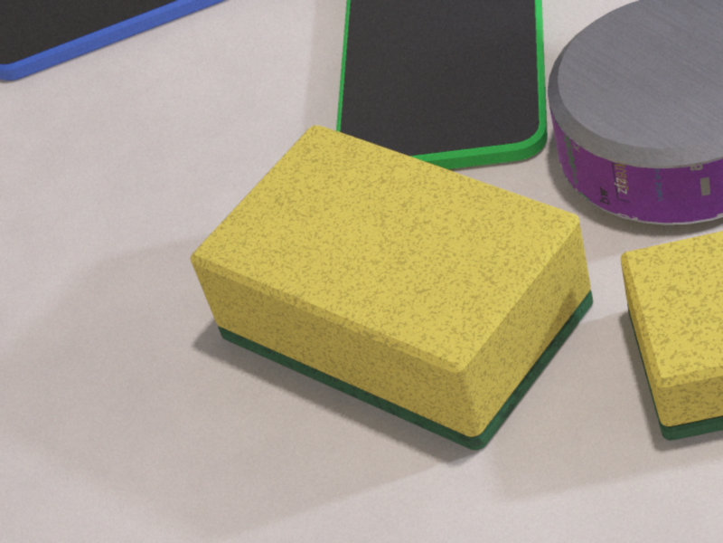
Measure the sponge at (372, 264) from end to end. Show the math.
True size ≈ 11.3 cm
Edge pixels: (238, 204), (558, 347)
Size in the image = √((558 − 238)² + (347 − 204)²) = 350 px
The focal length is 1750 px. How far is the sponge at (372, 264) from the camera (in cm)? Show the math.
Distance = focal length × true size ÷ size in the image = 1750 × 11.3 ÷ 350 = 56.5 cm
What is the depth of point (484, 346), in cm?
51.3
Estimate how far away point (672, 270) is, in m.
0.53
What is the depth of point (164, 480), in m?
0.55
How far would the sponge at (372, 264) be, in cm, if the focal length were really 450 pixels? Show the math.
Distance = focal length × true size ÷ size in the image = 450 × 11.3 ÷ 350 = 14.5 cm
